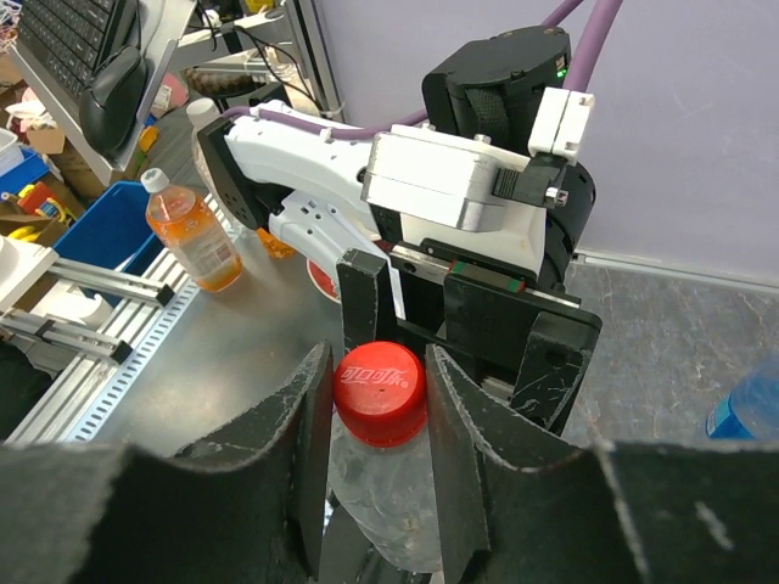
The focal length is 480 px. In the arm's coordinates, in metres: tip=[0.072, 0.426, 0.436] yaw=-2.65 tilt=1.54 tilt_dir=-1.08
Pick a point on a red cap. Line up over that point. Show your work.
Red cap: pixel (380, 388)
Spot straight below the gripper: (439, 572)
Offset right in the image ≈ 0.001 m
Offset up in the image ≈ -0.012 m, ignoring height (the point only appears above the landing spot because of the viewpoint)
Image right, in the arm's axes = (cos(yaw), sin(yaw)) = (cos(-2.65), sin(-2.65)) = (-0.882, -0.472)
Image up, in the arm's axes = (-sin(yaw), cos(yaw)) = (0.472, -0.882)
Move = offset right × image right + offset up × image up = 0.001 × (-0.882, -0.472) + (-0.012) × (0.472, -0.882) = (-0.007, 0.010) m
Goal = tip + move = (0.072, 0.426) + (-0.007, 0.010) = (0.065, 0.436) m
Distance to move = √((-0.007)² + 0.010²) = 0.012 m
Lined up before moving (within 0.02 m)? 0.012 < 0.02, so yes
